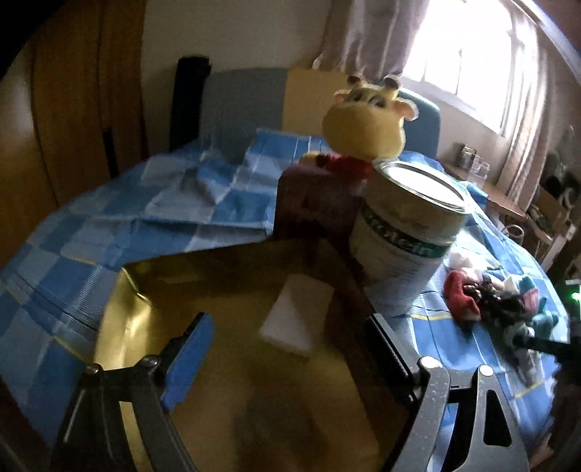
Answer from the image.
the point at (175,267) observed depth: 0.260 m
the point at (417,300) camera range: 0.292 m
the point at (174,348) depth (from camera): 0.074 m
the point at (151,155) camera depth: 1.132 m
